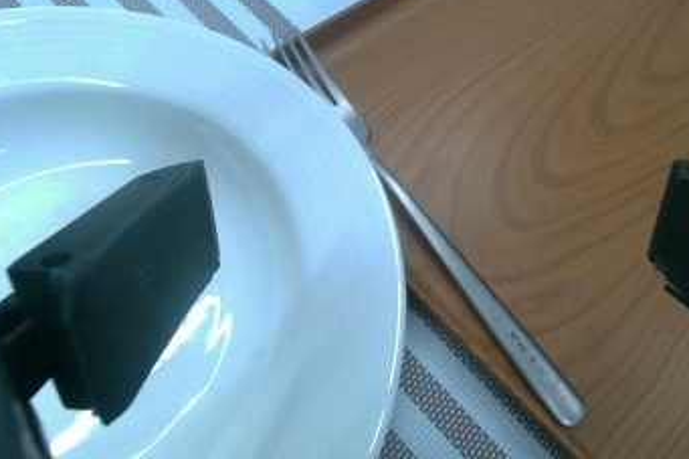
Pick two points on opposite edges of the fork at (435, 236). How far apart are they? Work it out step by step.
Physical size ~ 19.1 cm
Opposite edges: (285, 42), (580, 422)
Apparent size = sqrt((580 - 285)**2 + (422 - 42)**2) = 481 px
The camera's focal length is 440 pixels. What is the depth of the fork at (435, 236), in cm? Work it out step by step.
Distance = focal length * physical size / apparent size = 440 * 19.1 / 481 = 17.5 cm
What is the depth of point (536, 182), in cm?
19.1
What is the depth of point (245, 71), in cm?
16.1
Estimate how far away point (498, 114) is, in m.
0.204
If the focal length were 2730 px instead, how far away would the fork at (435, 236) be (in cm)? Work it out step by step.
Distance = focal length * physical size / apparent size = 2730 * 19.1 / 481 = 108.4 cm
